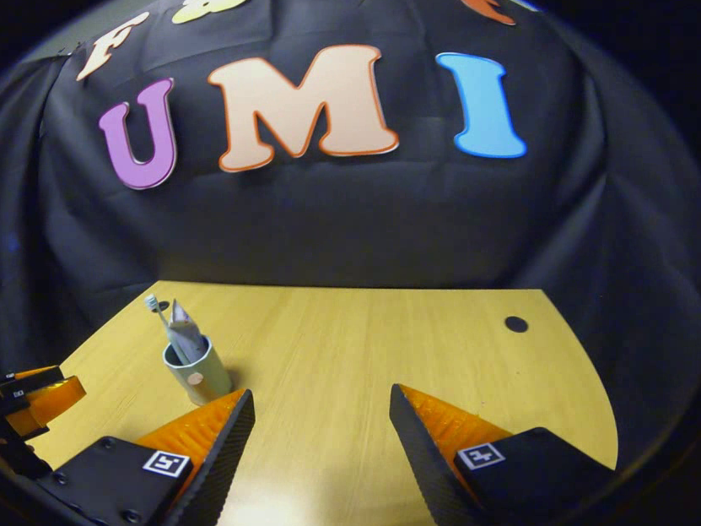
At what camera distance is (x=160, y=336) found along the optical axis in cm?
48.5

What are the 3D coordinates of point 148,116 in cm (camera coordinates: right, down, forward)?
(-44.5, -40.4, 40.2)

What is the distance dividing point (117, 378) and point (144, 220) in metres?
0.46

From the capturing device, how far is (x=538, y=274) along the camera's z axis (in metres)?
0.59

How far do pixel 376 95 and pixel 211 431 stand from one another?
58.1 centimetres

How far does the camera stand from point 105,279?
56.7 cm

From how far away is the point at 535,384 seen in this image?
0.34 metres

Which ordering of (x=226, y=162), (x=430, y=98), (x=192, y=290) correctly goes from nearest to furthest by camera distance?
(x=430, y=98), (x=226, y=162), (x=192, y=290)

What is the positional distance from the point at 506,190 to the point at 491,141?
131mm

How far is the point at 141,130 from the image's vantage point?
420mm

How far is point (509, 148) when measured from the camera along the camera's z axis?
46.4cm

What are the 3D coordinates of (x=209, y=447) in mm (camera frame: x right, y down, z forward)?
(-51, 78, 68)

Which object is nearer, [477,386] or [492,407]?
[492,407]

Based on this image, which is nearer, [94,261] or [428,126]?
[428,126]

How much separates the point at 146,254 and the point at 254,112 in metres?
0.53

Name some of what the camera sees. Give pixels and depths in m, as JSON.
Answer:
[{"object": "cup", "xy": [199, 373], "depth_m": 0.286}]

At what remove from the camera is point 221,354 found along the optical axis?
0.45 meters

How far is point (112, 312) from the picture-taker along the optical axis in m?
0.62
